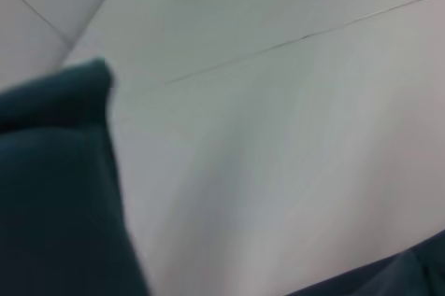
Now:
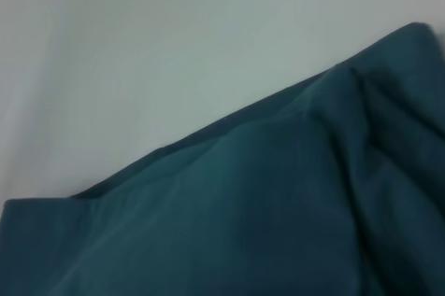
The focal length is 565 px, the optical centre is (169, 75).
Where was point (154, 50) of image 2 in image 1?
[225, 220]
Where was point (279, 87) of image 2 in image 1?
[351, 268]
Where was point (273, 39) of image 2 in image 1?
[344, 220]
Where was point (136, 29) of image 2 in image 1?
[208, 197]
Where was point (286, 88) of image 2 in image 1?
[358, 270]
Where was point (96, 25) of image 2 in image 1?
[169, 190]
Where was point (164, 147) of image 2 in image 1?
out of view
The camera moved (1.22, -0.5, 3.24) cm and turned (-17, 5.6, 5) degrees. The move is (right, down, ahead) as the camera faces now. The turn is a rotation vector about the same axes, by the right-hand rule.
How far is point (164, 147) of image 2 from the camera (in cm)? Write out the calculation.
Same point in image 1: out of view, so can't triangulate
Depth by eye ~ 33.2 cm
